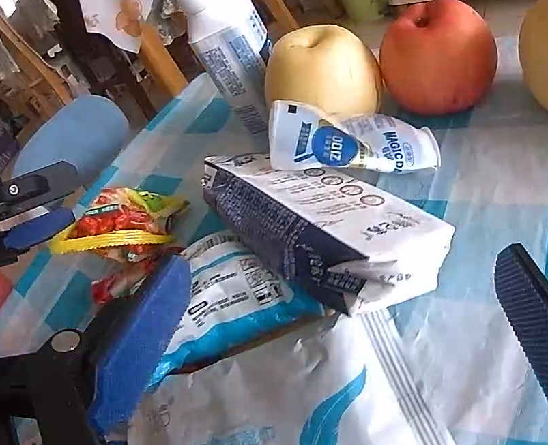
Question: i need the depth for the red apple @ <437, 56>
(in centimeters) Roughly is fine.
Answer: Along the camera's viewing axis, the red apple @ <437, 56> is 21 centimeters out.

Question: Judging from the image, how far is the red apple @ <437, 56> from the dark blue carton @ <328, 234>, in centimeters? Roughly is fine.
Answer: The estimated distance from the dark blue carton @ <328, 234> to the red apple @ <437, 56> is 13 centimeters.

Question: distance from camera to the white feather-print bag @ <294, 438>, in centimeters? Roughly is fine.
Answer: As far as I can tell, the white feather-print bag @ <294, 438> is 14 centimeters from the camera.

